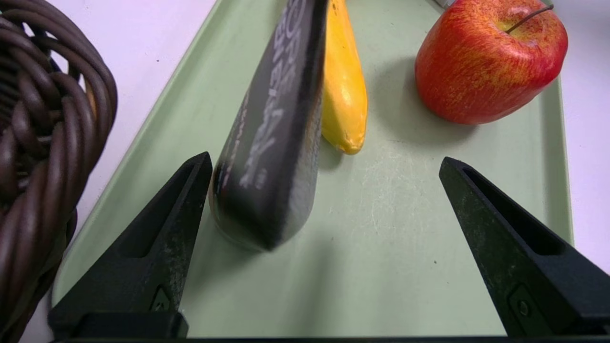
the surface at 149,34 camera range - 8.0 inches
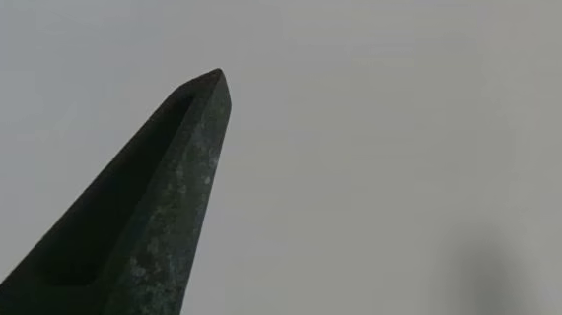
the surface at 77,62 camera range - 11.7 inches
